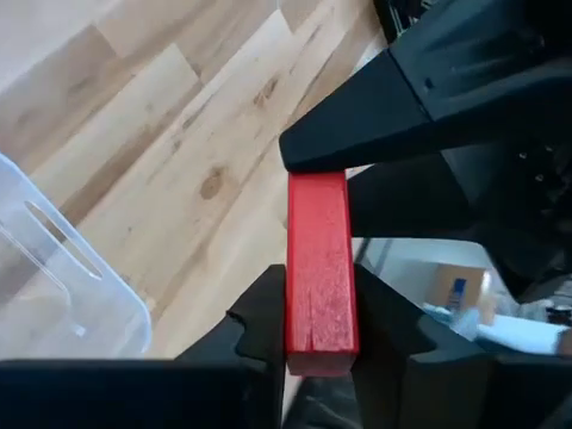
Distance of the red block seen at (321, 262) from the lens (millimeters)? 86
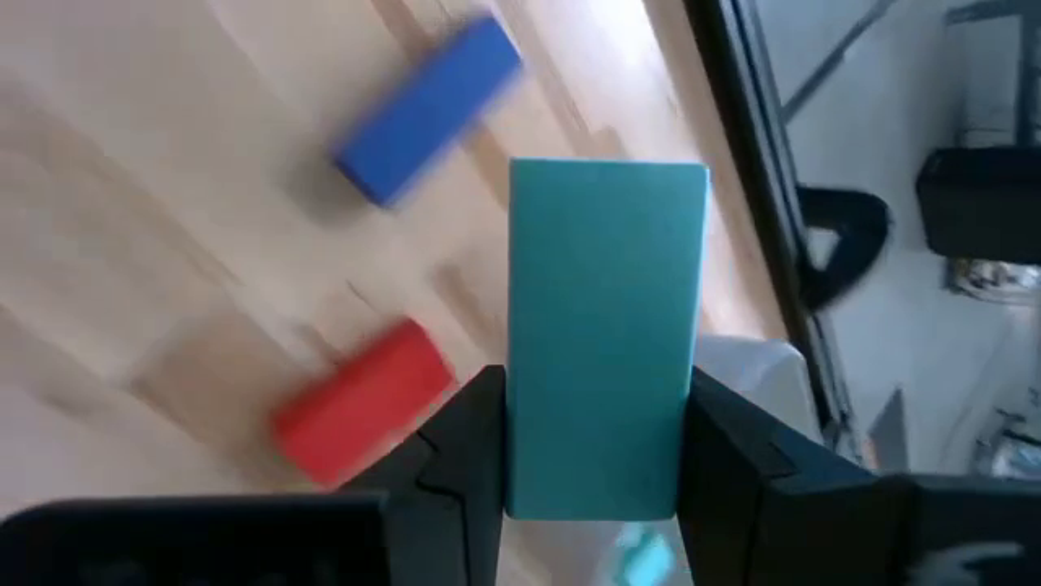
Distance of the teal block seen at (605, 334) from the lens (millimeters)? 83
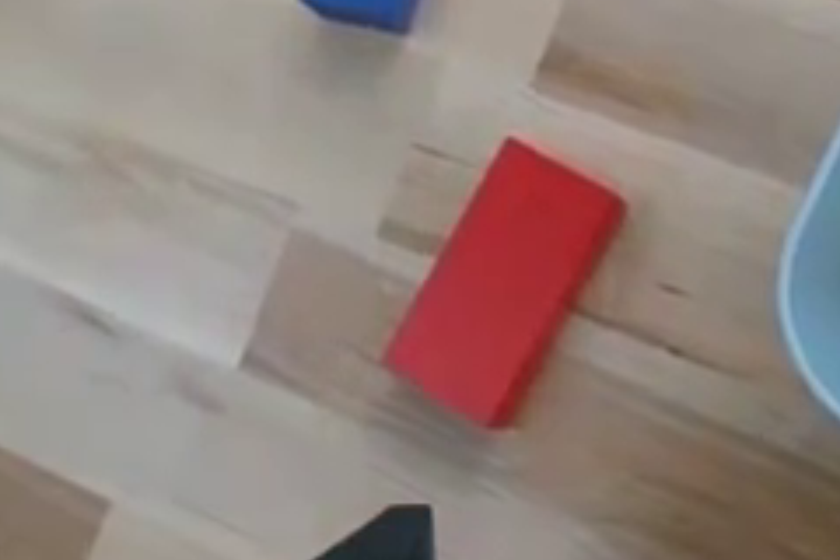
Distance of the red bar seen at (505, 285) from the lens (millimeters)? 258
